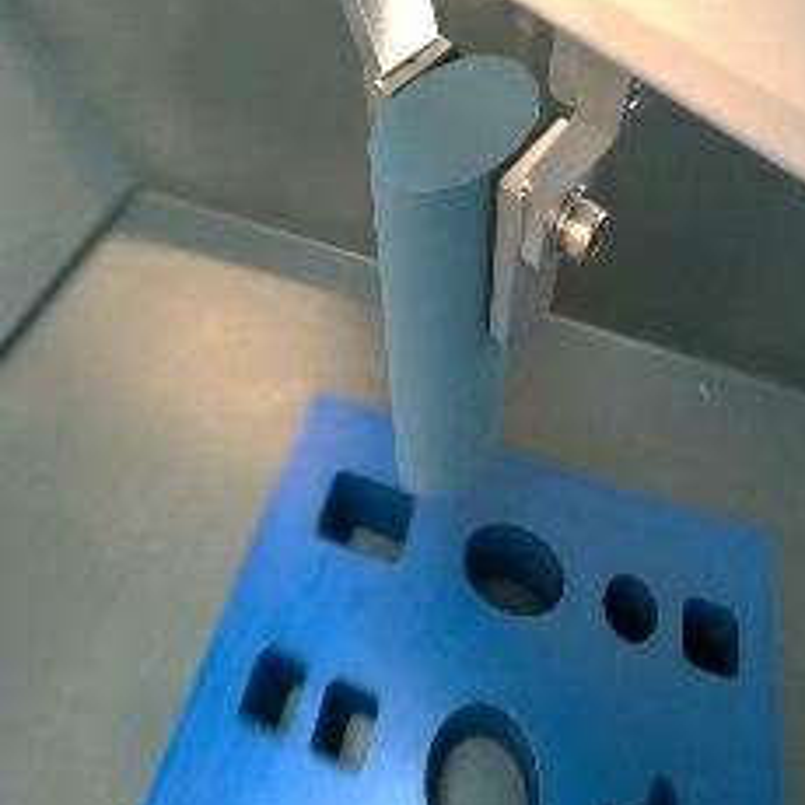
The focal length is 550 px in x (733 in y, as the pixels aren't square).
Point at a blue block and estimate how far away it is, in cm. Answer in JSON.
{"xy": [631, 677], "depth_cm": 22.0}
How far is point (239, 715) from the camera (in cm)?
22.0
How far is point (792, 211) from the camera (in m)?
0.288
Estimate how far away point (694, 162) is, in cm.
30.0
